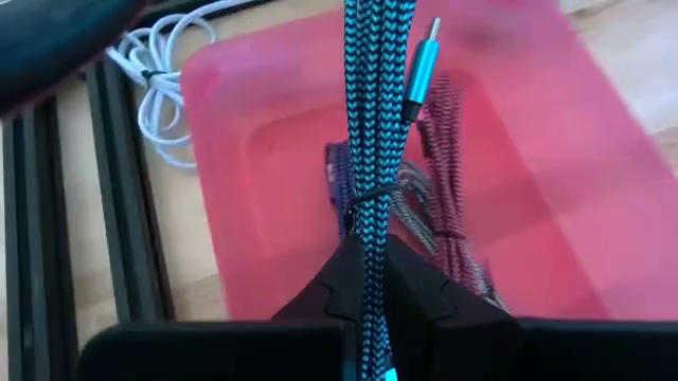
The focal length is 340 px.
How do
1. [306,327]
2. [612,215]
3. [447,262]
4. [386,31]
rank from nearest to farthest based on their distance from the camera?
[306,327] < [386,31] < [447,262] < [612,215]

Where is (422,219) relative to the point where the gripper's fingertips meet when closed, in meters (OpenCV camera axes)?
(0.036, -0.004, 0.085)

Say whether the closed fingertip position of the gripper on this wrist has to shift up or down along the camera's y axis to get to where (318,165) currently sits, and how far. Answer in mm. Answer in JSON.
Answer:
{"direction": "up", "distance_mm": 37}

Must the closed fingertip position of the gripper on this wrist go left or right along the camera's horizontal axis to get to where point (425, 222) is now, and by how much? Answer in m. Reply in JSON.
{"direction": "right", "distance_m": 0.037}

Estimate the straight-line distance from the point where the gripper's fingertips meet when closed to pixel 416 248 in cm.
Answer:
8.6

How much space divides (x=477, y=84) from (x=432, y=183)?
0.101 m

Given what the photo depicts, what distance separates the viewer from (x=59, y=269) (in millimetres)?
203

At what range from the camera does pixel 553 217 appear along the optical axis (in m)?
0.209

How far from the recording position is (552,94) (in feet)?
0.783

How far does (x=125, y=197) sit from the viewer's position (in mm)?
210

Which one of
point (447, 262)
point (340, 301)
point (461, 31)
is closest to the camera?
point (340, 301)

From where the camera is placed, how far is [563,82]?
242 millimetres

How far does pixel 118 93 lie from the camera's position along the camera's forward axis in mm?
233

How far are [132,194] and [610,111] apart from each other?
31.9 cm

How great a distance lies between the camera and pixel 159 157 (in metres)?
0.231

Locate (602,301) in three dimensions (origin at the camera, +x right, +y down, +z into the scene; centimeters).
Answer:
(14.8, 6.1, 19.2)

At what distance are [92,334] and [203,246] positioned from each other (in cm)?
7.7

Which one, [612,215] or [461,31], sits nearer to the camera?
[612,215]

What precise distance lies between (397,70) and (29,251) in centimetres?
24.3

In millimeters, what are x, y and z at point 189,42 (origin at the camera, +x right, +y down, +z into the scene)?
(-115, -114, 257)

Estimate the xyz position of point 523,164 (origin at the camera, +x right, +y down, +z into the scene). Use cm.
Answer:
(11.8, -1.9, 22.1)

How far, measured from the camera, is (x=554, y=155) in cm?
22.3

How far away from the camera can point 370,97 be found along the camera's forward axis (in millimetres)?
95

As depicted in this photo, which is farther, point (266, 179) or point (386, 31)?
point (266, 179)

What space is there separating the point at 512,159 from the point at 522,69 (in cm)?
7.5

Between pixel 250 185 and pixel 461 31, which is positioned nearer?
pixel 250 185

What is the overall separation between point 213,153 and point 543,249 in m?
0.210
